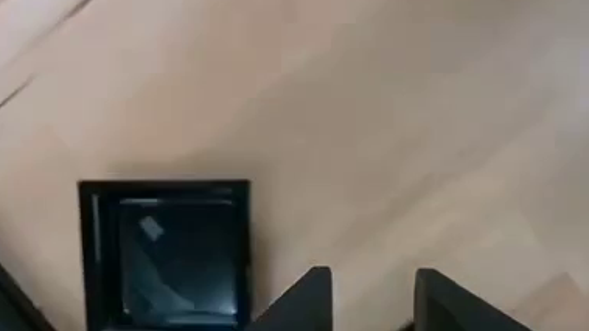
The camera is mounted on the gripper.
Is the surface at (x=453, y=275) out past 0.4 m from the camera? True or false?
false
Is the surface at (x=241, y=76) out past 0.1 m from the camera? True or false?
true
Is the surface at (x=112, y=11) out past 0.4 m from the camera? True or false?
false
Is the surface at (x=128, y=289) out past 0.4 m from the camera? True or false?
false
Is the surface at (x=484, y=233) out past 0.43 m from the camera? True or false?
false
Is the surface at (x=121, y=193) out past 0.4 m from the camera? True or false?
false
